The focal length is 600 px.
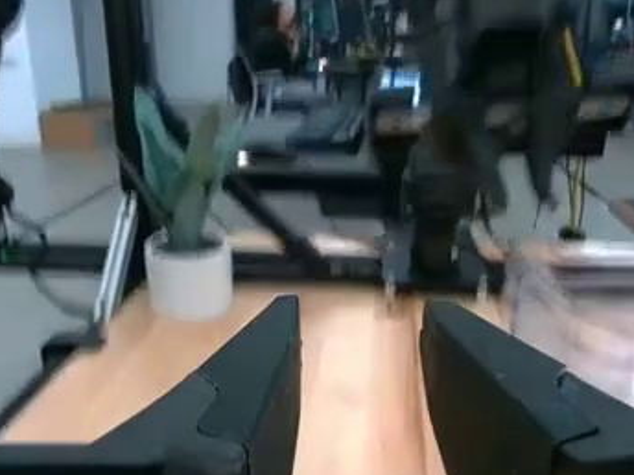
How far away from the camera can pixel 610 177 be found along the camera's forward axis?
4070 millimetres

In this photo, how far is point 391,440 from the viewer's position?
0.475 m

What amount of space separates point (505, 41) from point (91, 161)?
5.067 meters

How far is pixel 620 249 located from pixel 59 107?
204.23 inches

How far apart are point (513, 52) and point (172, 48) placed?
5.258m

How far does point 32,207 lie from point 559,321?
3.793 meters

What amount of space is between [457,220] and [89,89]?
5.564 meters

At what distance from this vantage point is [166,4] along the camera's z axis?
5.106m

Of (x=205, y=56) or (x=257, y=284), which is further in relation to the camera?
(x=205, y=56)

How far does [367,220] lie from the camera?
108.6 cm

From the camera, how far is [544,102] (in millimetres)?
399

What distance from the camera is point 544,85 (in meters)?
0.399

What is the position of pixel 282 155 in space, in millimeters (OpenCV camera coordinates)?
(-64, -153, 1104)

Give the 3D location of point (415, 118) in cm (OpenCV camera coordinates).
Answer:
(6.9, -8.4, 41.9)

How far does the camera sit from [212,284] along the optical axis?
661 mm

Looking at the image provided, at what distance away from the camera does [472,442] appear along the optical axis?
8.2 centimetres

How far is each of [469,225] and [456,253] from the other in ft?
0.306

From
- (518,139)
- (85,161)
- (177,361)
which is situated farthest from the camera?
(85,161)

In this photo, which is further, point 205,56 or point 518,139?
point 205,56

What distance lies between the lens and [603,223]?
3184 mm

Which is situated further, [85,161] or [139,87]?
[85,161]

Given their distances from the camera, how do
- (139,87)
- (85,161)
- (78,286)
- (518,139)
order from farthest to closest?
(85,161), (78,286), (139,87), (518,139)

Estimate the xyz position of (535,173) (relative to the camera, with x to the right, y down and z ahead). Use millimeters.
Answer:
(144, -42, 395)
